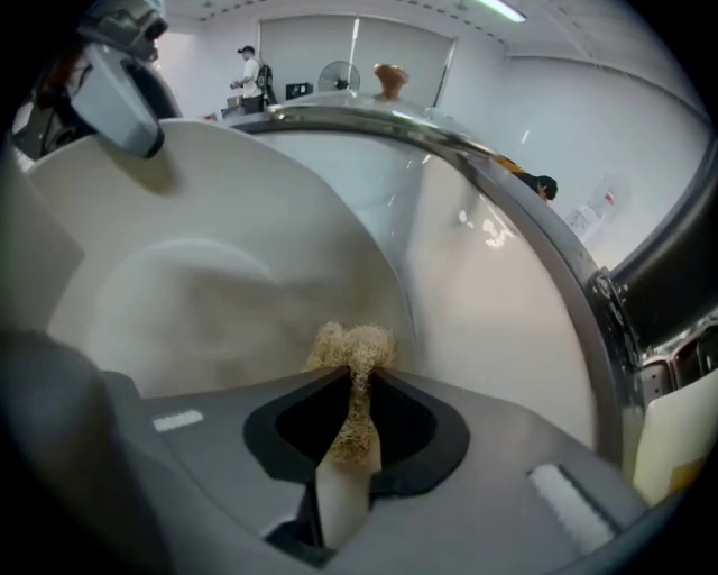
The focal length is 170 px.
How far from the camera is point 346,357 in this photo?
0.373 ft
